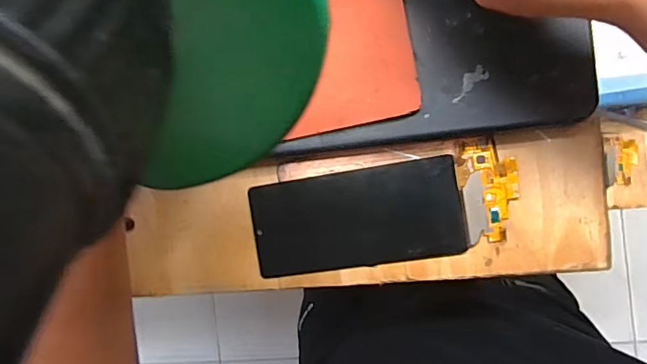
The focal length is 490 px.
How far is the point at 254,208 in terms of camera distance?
0.374 metres

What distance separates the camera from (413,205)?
13.77 inches

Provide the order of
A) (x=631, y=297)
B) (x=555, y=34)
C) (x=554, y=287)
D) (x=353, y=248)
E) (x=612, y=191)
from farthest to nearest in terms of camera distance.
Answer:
1. (x=631, y=297)
2. (x=612, y=191)
3. (x=554, y=287)
4. (x=353, y=248)
5. (x=555, y=34)

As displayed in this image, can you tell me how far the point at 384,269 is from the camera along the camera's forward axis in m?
0.358

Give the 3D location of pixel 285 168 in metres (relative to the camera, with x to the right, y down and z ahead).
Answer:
(-0.028, -0.010, 0.369)

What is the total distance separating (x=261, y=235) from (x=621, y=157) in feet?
1.841

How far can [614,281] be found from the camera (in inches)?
52.53

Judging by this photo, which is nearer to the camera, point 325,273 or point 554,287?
point 325,273

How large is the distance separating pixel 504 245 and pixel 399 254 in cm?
7.3

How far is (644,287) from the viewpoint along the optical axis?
1277mm

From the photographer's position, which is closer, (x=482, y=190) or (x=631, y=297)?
(x=482, y=190)

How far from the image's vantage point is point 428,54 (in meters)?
0.328

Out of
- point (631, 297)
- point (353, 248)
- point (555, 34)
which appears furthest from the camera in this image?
point (631, 297)

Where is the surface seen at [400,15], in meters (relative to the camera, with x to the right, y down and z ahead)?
(0.051, -0.110, 0.327)

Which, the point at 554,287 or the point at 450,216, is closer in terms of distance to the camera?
the point at 450,216

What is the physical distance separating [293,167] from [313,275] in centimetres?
8.1

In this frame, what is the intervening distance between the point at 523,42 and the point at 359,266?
0.188 m

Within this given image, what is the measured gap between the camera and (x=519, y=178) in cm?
34.0

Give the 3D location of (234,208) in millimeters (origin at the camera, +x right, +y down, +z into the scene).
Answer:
(-68, 20, 374)

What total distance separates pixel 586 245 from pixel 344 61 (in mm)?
205

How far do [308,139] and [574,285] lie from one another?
4.327 ft

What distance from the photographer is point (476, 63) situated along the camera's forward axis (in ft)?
1.063

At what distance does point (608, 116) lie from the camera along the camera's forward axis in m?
0.700
